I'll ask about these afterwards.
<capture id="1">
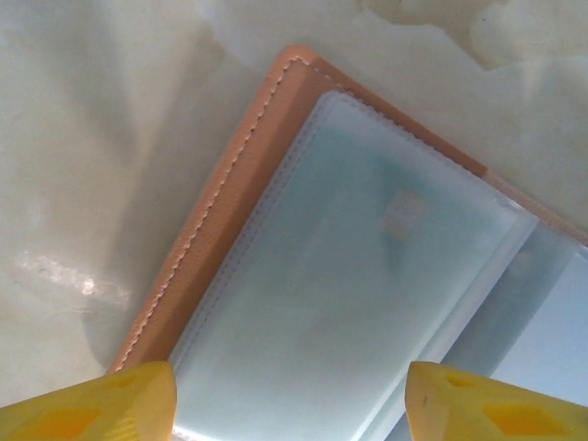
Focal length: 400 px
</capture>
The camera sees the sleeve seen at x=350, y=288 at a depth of ten centimetres.
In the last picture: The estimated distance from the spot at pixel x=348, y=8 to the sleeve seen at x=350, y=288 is seven centimetres.
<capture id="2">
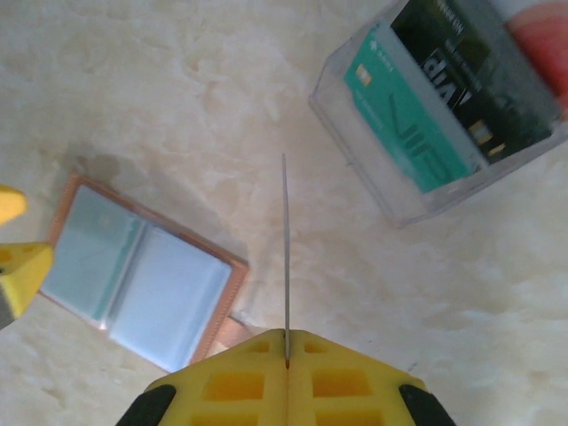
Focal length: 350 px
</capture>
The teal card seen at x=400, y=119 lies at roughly nineteen centimetres from the camera.
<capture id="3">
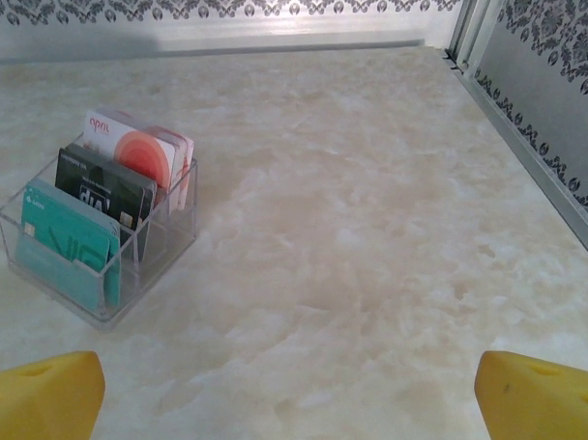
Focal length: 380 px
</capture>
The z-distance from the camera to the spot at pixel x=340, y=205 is thirty-three centimetres.
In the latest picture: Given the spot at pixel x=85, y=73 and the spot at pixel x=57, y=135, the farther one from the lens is the spot at pixel x=85, y=73.
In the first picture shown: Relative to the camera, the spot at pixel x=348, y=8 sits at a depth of nine centimetres.
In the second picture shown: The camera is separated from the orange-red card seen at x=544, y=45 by fifteen centimetres.
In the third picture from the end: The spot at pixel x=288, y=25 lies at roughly nine centimetres from the camera.
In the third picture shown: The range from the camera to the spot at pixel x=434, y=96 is forty-five centimetres.
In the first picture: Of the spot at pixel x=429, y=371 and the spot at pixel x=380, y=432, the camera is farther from the spot at pixel x=380, y=432.
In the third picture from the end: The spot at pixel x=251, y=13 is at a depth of nine centimetres.
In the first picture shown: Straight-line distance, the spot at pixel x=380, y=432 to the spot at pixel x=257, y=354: four centimetres.
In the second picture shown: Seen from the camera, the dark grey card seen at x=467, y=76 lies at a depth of seventeen centimetres.
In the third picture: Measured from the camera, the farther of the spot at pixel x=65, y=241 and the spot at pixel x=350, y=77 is the spot at pixel x=350, y=77.
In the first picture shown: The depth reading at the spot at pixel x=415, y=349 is ten centimetres.
